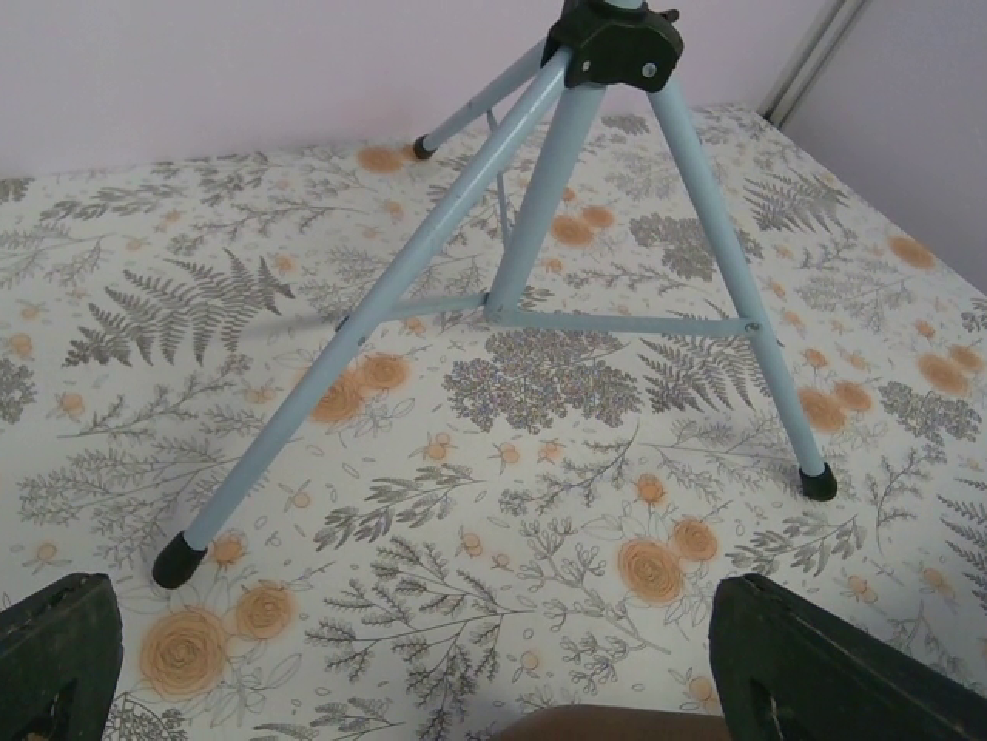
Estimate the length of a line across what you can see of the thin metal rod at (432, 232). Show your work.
Real span ≈ 28.0 cm
Endpoints: (188, 544), (568, 60)
Span in the image = √((568 − 188)² + (544 − 60)²) = 615 px
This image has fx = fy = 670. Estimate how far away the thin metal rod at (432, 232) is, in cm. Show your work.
Depth = focal length × real span / span in the image = 670 × 28.0 / 615 = 30.5 cm
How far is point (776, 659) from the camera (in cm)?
7.8
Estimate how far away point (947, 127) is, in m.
0.670
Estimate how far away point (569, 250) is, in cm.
56.3
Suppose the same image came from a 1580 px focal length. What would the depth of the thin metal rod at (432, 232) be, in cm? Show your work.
Depth = focal length × real span / span in the image = 1580 × 28.0 / 615 = 71.9 cm
